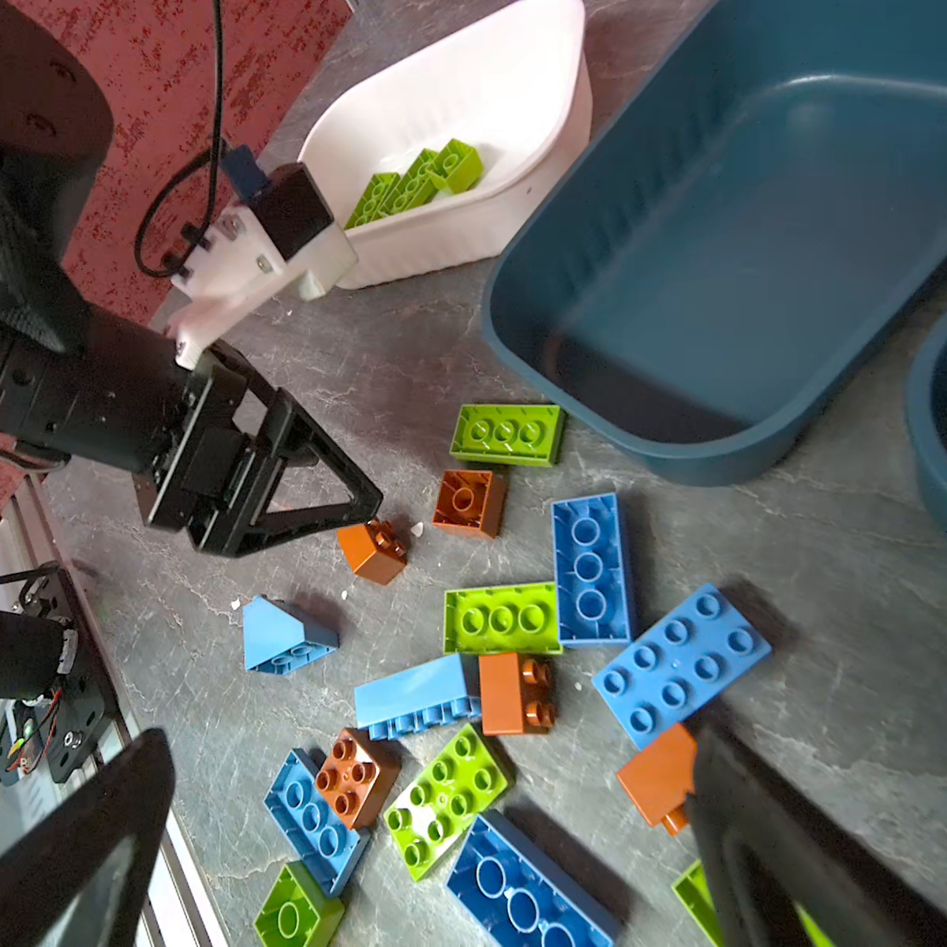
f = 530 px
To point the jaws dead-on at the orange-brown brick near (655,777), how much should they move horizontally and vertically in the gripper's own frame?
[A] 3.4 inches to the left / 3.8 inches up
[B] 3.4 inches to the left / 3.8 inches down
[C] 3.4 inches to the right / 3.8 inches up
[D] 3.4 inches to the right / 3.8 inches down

D

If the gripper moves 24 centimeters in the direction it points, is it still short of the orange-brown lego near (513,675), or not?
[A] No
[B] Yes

A

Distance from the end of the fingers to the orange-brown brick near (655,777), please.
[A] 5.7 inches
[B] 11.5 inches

A

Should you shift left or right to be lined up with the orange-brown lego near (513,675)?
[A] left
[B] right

B

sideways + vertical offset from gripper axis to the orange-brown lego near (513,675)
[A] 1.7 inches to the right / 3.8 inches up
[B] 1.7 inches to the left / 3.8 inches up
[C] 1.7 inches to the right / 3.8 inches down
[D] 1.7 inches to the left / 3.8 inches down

C

